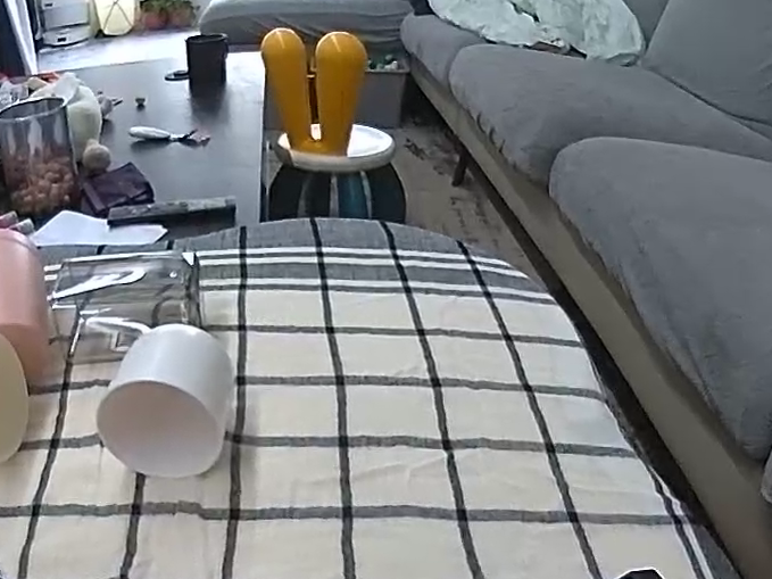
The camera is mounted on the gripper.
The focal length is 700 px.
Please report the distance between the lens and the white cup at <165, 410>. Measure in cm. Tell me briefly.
The z-distance from the camera to the white cup at <165, 410> is 34.7 centimetres.
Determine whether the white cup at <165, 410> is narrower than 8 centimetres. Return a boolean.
true
